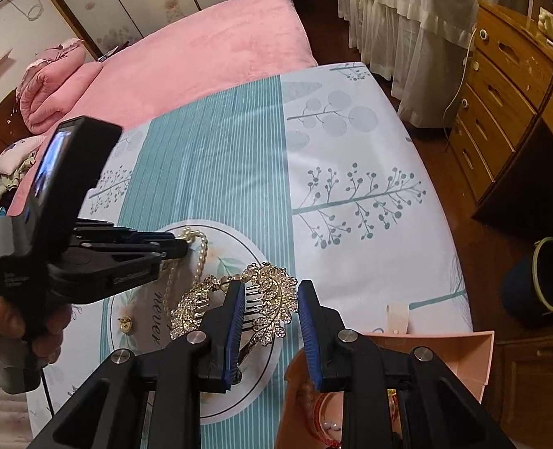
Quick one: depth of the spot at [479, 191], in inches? Maybe 27.6 in.
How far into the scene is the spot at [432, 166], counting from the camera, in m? About 0.920 m from the camera.
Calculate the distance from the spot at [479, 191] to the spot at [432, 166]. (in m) The distance is about 0.265 m.
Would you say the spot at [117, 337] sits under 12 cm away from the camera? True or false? false
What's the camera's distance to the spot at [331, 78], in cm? It's about 30.7 cm away.
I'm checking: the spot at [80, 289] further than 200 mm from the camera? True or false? false
